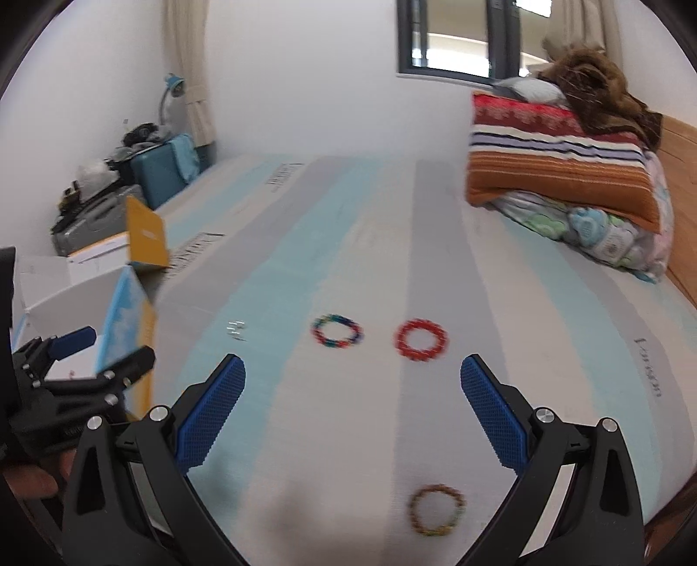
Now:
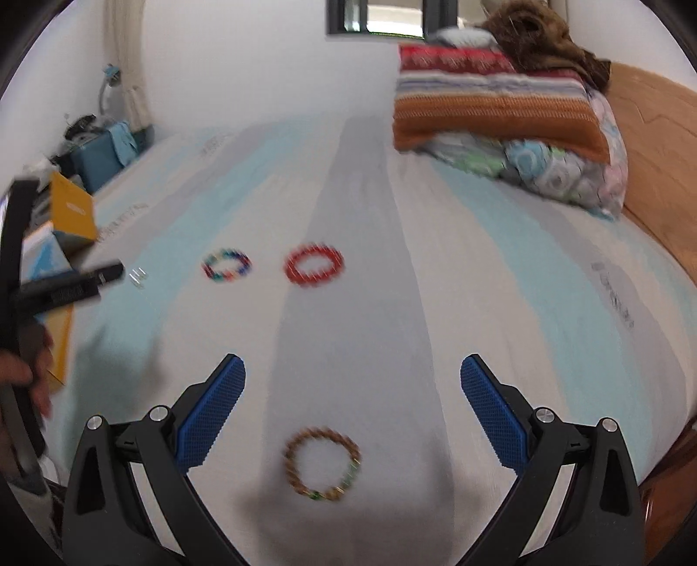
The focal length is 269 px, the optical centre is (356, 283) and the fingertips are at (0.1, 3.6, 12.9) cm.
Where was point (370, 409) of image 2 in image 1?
[472, 468]
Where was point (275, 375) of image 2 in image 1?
[400, 442]
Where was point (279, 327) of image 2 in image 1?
[399, 399]
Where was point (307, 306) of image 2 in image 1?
[421, 381]
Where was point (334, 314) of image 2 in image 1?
[443, 389]
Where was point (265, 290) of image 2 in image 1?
[380, 363]
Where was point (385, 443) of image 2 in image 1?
[482, 492]
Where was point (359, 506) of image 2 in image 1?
[460, 538]
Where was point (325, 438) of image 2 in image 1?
[440, 491]
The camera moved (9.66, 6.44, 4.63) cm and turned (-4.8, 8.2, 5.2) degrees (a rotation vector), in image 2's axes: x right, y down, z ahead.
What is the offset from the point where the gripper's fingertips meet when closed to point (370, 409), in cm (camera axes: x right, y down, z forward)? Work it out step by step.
Match in image 1: (472, 468)
Lens distortion: too large to triangulate
Depth by eye ≈ 20.3 cm
Right of the camera ≈ 1.2 cm
Down from the camera ≈ 10.3 cm
From the fingertips = (right, down, depth) - fingertips = (1.2, 10.3, 20.3) - (0.1, 3.6, 12.9) = (1.1, 6.7, 7.4) cm
Between the fingers? no
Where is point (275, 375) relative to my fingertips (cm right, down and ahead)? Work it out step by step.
Match in image 1: (400, 442)
Lens distortion: too large to triangulate
Depth by eye ≈ 22.2 cm
Right of the camera ≈ -7.1 cm
Down from the camera ≈ 8.2 cm
From the fingertips = (right, down, depth) - fingertips = (-7.1, 8.2, 22.2) - (0.1, 3.6, 12.9) = (-7.2, 4.6, 9.3) cm
Between the fingers? no
